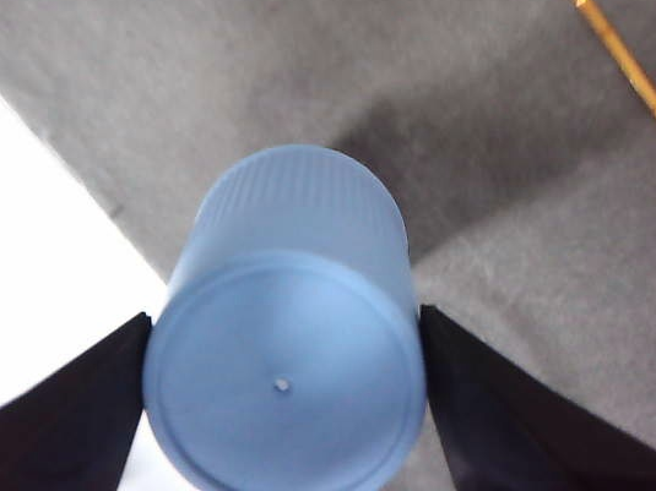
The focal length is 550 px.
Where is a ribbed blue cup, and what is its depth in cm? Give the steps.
Position in the image: (282, 380)
Endpoints: (161, 318), (416, 318)
Apparent size = 416 - 161 = 255 px
Real size ≈ 5.1 cm
Distance from the camera = focal length * real size / apparent size = 550 * 5.1 / 255 = 11.0 cm
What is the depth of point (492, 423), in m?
0.09
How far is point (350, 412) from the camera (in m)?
0.11
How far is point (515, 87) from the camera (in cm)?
27.9
